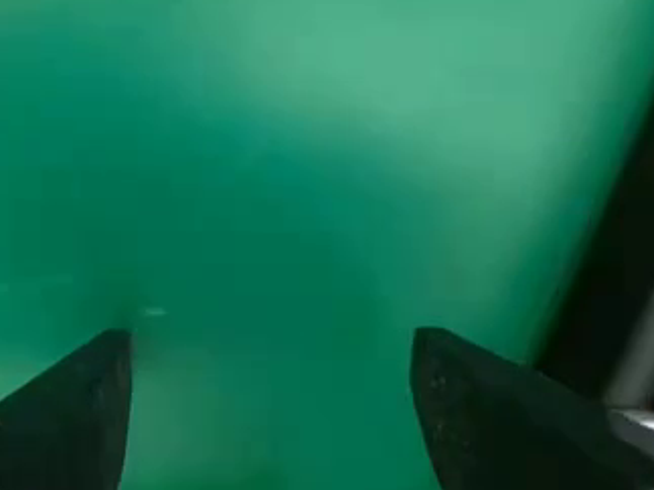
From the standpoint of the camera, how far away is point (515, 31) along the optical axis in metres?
0.117

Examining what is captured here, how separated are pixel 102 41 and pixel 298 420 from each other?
0.254 feet

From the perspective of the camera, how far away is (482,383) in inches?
3.41

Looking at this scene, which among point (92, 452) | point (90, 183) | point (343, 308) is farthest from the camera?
point (343, 308)

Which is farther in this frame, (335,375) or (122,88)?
(335,375)

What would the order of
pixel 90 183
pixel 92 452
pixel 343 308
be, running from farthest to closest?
pixel 343 308
pixel 90 183
pixel 92 452

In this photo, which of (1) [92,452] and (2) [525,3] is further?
(2) [525,3]

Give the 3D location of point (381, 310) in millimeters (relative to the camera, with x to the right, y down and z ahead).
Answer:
(9, 12, 125)

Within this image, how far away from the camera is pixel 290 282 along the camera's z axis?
0.117 meters

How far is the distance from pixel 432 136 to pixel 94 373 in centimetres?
6.9

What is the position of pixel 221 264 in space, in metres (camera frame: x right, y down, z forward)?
(-0.018, 0.003, 0.112)

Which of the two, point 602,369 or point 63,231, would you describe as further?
point 602,369

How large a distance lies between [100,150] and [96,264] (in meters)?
0.019

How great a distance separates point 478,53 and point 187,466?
9.0cm

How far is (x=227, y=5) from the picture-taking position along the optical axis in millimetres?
99

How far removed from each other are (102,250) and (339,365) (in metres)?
0.050

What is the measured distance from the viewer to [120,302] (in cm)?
10.8

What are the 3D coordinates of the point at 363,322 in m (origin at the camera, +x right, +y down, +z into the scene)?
(0.006, 0.014, 0.125)

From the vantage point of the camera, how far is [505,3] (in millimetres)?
114

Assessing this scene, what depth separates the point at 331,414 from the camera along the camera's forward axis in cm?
12.9

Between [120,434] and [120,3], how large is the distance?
6.4cm

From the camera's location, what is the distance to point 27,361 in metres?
0.106

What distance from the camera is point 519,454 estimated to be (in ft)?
0.260
